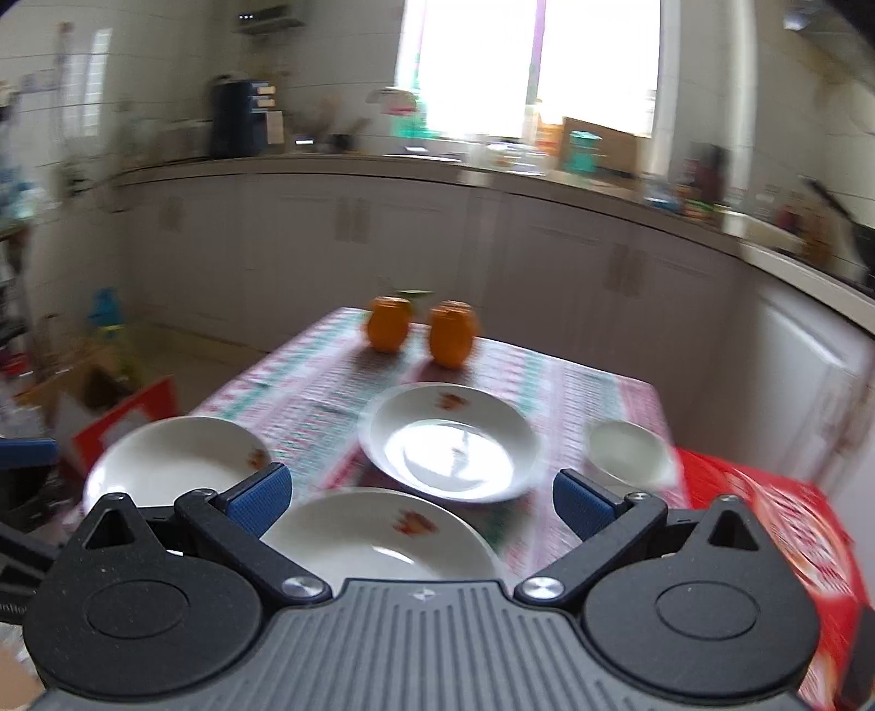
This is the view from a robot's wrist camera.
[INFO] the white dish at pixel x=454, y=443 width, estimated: 18 cm
